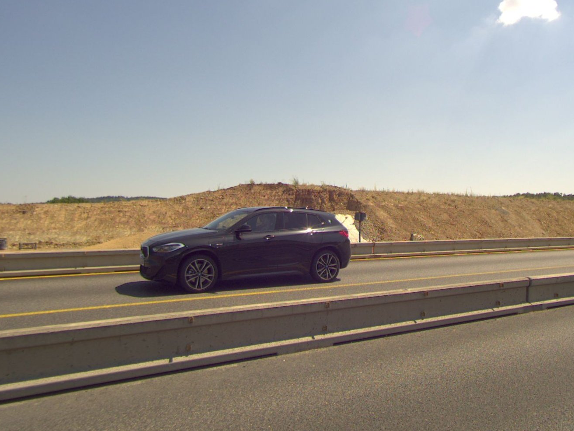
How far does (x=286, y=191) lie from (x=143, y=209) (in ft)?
53.9

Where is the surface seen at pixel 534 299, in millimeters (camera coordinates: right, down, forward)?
(3873, 1262, 6455)

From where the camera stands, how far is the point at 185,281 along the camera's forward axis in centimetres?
855

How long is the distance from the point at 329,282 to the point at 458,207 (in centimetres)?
5099

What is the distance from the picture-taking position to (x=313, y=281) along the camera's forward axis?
8.81m

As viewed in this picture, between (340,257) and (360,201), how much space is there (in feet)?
132

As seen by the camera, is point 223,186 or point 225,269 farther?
point 223,186

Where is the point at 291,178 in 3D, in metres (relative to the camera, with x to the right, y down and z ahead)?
(0.69, -4.50, 54.46)

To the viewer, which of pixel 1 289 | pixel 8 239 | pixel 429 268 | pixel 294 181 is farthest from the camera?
pixel 294 181

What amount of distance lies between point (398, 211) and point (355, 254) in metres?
41.2

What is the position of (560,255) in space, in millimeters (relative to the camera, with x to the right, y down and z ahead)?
(9232, 1294, 13849)

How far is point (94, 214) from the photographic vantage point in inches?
1940

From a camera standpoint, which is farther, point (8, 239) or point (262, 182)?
point (262, 182)

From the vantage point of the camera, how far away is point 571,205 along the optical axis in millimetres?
68506

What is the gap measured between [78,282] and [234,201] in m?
43.0

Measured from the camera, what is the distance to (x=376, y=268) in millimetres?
10506

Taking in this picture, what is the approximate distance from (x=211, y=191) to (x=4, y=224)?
827 inches

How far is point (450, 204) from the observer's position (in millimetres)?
54886

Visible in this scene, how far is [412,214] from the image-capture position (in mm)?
49364

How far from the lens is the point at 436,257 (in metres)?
12.8

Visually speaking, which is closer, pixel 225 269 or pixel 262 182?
pixel 225 269

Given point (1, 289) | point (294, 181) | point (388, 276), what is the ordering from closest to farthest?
point (1, 289), point (388, 276), point (294, 181)

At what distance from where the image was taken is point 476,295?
238 inches
